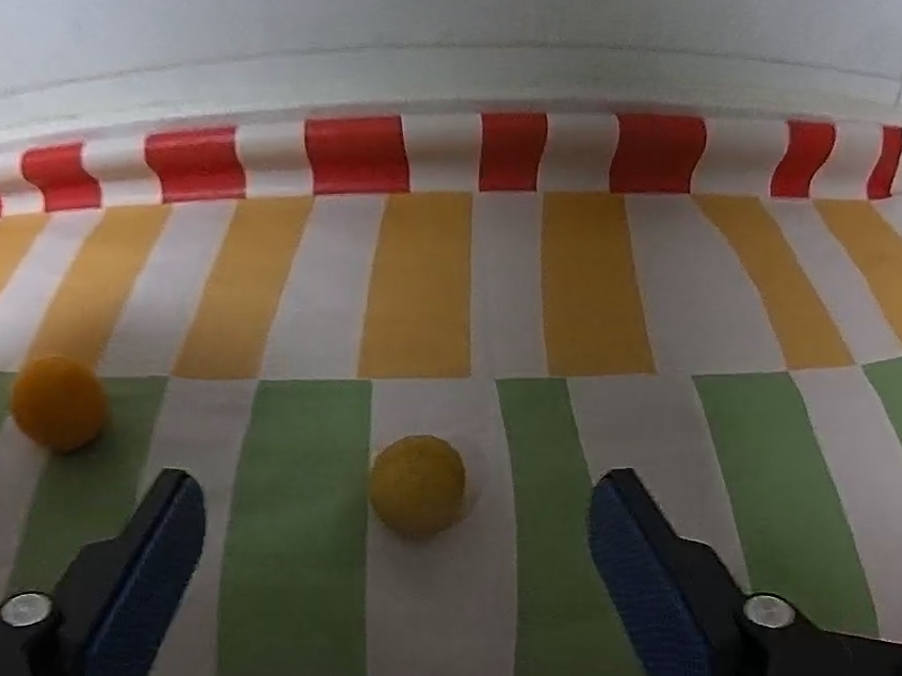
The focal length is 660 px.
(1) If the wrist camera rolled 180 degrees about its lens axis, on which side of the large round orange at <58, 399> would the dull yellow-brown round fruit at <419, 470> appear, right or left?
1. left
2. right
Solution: 1. left
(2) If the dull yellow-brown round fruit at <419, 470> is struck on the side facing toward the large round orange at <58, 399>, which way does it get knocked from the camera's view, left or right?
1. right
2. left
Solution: 1. right
